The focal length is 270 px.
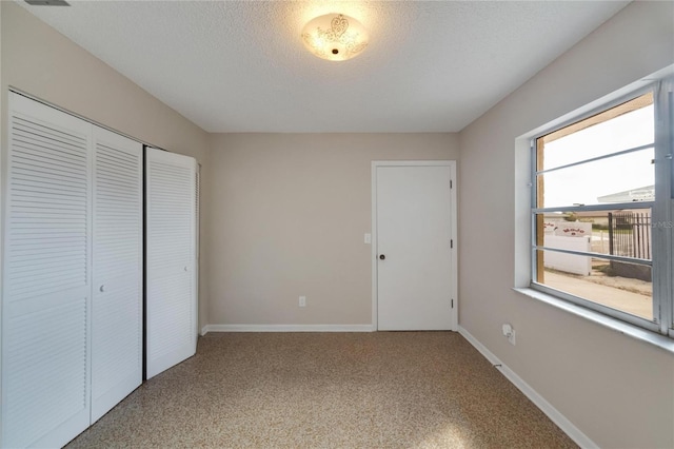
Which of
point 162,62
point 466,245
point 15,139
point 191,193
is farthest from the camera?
point 466,245

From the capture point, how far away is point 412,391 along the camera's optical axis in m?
2.14

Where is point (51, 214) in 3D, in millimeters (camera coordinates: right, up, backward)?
(-1633, 57, -1533)

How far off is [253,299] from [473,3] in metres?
3.31

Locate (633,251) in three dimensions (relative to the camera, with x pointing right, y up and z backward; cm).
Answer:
(160, -15, -145)

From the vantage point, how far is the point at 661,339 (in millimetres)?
1255

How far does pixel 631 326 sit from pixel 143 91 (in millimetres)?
3644

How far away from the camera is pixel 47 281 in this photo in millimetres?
1522

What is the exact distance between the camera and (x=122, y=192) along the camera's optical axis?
2016 mm

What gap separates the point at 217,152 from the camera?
3.32m

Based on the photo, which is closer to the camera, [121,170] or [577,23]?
[577,23]

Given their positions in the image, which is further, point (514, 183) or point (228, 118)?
point (228, 118)

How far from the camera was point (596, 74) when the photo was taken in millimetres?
1508

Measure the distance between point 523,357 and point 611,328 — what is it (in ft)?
2.80

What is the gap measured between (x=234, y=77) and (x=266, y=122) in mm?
942

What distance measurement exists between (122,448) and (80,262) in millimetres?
1161

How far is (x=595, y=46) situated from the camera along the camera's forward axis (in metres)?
1.50

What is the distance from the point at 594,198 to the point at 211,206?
3.56 metres

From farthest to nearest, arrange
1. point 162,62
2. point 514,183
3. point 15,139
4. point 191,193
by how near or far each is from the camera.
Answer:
point 191,193
point 514,183
point 162,62
point 15,139

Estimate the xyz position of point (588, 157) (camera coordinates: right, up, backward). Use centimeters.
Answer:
(161, 43, -172)

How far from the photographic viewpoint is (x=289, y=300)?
10.9ft

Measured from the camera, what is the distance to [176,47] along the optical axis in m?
1.67

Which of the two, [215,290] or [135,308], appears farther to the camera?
[215,290]
